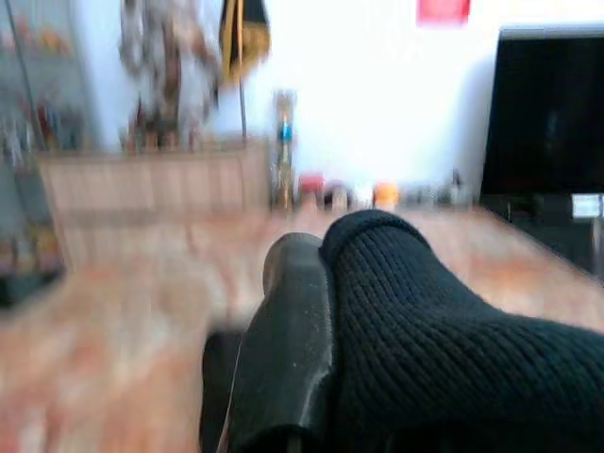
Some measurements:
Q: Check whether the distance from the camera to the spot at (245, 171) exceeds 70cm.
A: Yes
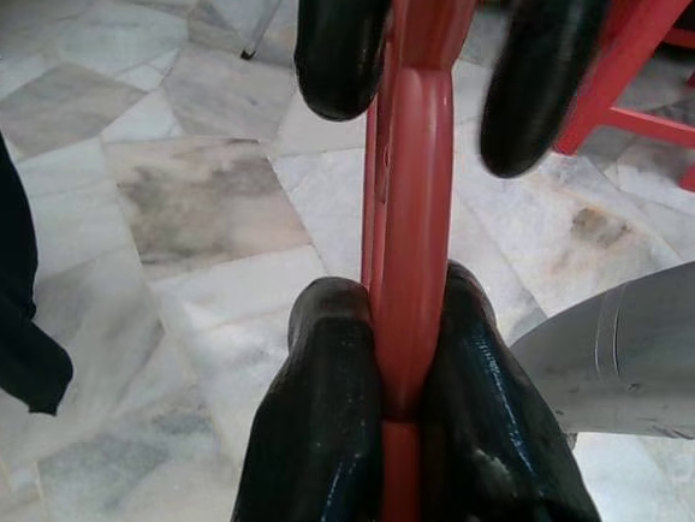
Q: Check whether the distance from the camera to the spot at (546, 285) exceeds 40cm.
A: Yes
